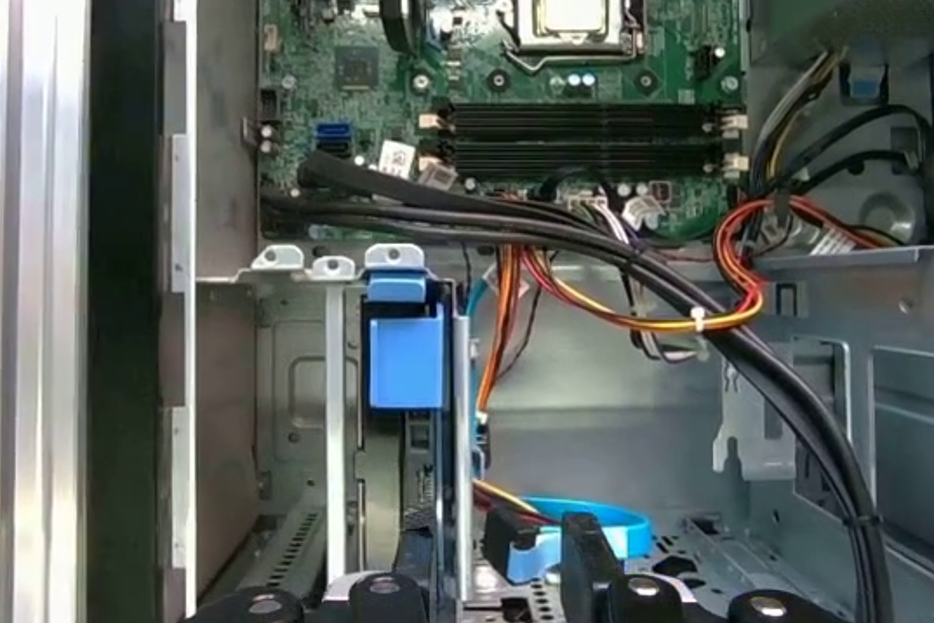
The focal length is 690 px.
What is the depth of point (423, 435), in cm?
20.6
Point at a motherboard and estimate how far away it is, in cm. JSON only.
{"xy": [498, 14], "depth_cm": 34.7}
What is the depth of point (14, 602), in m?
0.35
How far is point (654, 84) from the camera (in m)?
0.35
